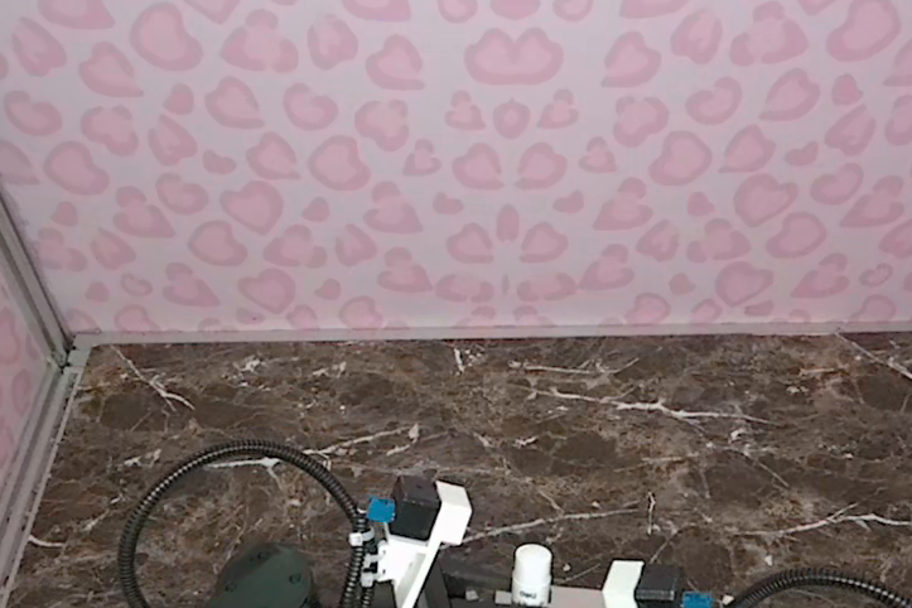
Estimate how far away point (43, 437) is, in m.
1.17
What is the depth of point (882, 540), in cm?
103.1
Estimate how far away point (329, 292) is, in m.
1.22
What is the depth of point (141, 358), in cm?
121.8
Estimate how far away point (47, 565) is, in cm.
101.9
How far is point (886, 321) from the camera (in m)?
1.26
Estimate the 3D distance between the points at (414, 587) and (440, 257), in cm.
65.6
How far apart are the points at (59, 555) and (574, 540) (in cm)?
56.2
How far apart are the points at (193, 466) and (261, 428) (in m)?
0.61
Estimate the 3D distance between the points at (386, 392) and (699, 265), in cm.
42.7
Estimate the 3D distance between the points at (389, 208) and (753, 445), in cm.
51.7
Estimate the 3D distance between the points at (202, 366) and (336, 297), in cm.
19.3
